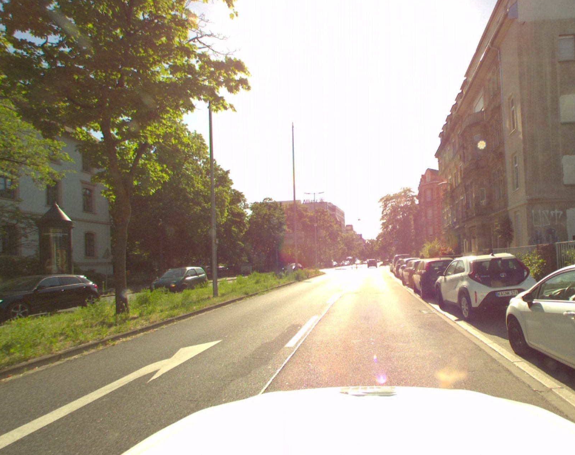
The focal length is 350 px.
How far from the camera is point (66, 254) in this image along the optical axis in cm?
2295

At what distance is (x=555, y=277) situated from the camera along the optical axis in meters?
3.68

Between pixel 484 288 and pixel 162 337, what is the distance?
699 centimetres

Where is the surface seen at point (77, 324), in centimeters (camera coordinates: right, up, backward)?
(-471, -226, -912)

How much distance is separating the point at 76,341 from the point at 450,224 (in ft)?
132

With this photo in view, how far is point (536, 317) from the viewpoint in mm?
3956

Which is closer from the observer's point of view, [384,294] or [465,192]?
[384,294]

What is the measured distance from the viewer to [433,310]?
379 inches

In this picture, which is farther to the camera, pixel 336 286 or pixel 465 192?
pixel 465 192

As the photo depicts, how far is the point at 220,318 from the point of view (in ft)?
32.6

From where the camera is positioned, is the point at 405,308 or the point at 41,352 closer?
the point at 41,352

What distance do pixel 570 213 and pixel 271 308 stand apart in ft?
60.1

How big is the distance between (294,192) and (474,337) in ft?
89.5

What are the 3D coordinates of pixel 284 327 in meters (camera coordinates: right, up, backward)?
(-0.02, -2.28, -8.03)

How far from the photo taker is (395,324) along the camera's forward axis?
7.58 metres

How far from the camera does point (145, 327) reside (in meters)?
8.49

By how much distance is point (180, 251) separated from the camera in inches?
1956

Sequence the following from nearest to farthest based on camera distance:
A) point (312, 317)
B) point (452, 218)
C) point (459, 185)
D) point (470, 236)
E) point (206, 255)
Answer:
point (312, 317) < point (470, 236) < point (459, 185) < point (452, 218) < point (206, 255)

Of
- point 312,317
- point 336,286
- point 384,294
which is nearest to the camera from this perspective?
point 312,317

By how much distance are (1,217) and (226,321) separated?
22.8 meters

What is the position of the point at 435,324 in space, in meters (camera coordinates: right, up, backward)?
(3.43, -2.21, -7.37)

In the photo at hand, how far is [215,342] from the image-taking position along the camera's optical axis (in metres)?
6.87

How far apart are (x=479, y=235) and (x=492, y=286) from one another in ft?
68.1
